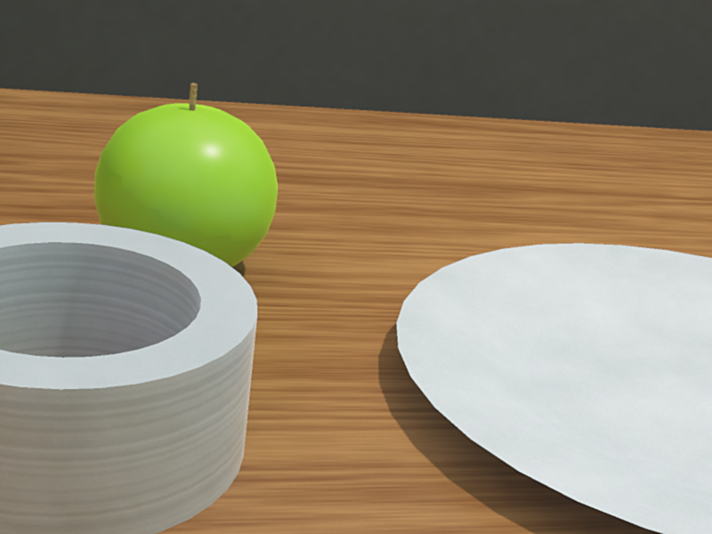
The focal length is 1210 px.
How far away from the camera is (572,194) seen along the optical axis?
0.635m

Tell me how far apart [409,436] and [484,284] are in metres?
0.107

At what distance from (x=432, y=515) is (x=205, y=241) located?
15.1cm

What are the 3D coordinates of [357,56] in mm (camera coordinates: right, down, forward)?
(1, -160, 924)

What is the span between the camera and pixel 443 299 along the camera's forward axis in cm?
46.0

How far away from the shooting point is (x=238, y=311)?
0.349m

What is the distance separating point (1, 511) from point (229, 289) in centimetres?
9.2

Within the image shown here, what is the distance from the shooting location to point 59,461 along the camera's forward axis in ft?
1.003

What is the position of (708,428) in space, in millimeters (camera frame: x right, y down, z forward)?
(119, 55, 411)

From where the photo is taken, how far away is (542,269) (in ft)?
1.648

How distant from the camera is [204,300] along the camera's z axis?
1.159 ft

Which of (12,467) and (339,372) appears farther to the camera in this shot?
(339,372)

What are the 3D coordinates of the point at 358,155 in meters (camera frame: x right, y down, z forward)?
(0.001, -0.060, 0.652)

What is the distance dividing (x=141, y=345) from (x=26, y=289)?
0.040 metres

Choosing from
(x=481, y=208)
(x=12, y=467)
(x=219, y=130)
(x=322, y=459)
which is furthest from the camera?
(x=481, y=208)

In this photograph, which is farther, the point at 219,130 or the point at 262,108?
the point at 262,108

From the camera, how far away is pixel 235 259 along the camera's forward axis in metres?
0.468

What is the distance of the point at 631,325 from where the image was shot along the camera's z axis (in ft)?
1.578

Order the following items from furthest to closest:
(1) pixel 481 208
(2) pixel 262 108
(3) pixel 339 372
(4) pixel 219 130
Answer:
(2) pixel 262 108, (1) pixel 481 208, (4) pixel 219 130, (3) pixel 339 372

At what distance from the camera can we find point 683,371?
44.9 cm

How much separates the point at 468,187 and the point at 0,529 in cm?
36.3

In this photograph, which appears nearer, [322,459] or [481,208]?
[322,459]

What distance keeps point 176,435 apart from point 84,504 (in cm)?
2.9
